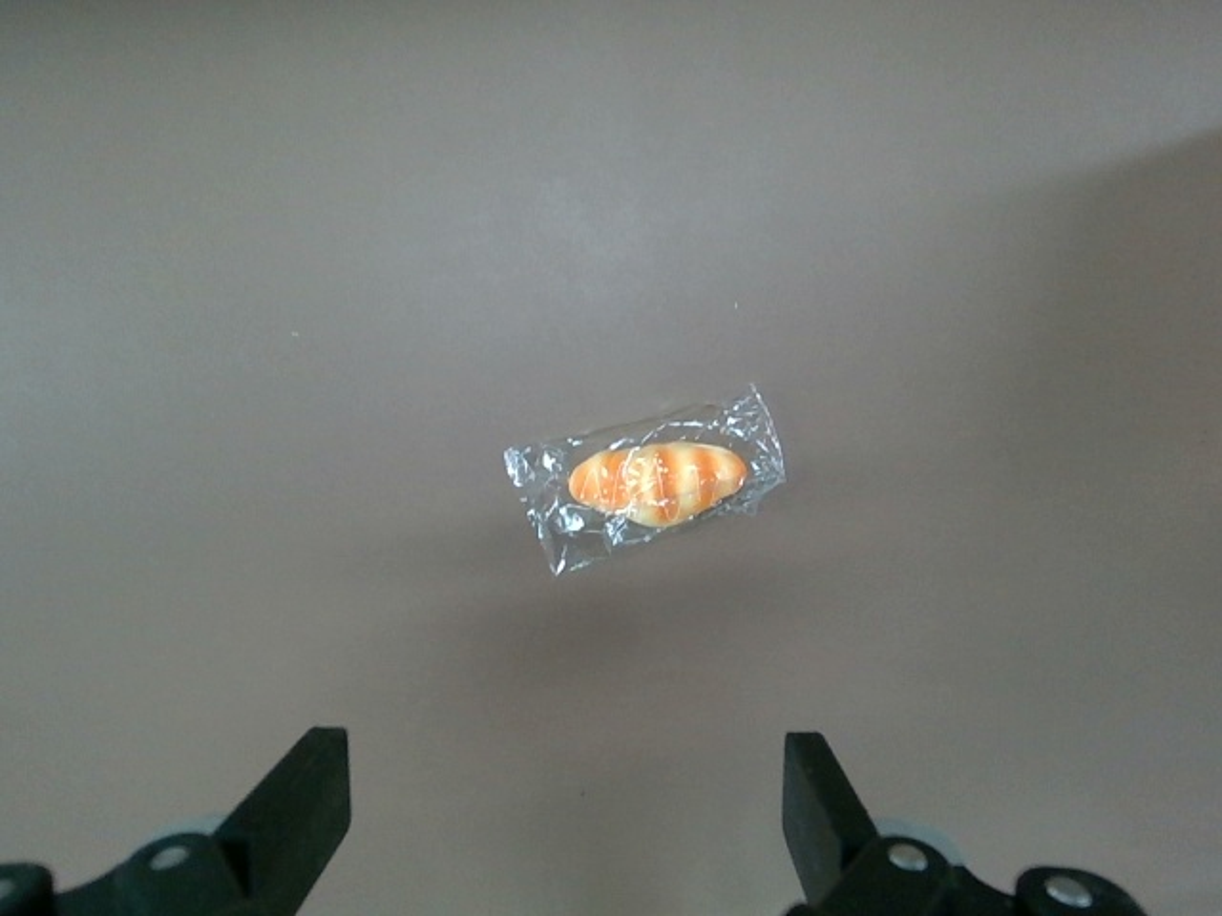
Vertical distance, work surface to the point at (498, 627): 0.0 cm
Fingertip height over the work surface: 40.6 cm
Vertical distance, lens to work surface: 55.9 cm
